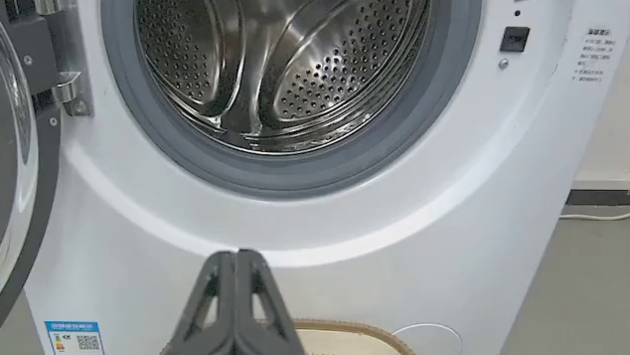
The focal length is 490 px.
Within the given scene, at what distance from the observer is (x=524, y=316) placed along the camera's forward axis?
86.6 cm

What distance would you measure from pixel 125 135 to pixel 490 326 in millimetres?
497

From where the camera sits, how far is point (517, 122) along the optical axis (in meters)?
0.513

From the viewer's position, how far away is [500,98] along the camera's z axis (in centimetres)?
50.9

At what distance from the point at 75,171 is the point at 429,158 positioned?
0.366 meters

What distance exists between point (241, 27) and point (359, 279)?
45.2 centimetres

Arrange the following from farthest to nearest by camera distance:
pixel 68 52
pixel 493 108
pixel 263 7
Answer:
pixel 263 7
pixel 493 108
pixel 68 52

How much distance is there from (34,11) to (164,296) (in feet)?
1.083

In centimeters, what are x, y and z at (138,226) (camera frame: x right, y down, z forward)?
(-19.1, 5.2, 50.7)

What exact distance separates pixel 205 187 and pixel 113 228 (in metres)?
0.110

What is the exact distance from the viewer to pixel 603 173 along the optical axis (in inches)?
47.32

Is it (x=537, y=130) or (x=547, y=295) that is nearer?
(x=537, y=130)

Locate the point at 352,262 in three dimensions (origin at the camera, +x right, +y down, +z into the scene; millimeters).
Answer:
(41, 97, 557)

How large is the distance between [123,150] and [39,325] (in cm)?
26.8

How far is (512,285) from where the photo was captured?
60.0cm

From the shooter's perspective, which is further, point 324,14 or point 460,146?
point 324,14

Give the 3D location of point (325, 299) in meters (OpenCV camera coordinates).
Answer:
(0.012, 0.148, 0.581)

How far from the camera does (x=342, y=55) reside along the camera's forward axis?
79.2 centimetres

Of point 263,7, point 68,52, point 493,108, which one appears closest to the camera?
point 68,52

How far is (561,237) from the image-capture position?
1102 mm

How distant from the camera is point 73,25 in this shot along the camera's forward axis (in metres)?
0.425

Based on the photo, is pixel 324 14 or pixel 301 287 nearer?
pixel 301 287

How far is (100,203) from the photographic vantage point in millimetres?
490
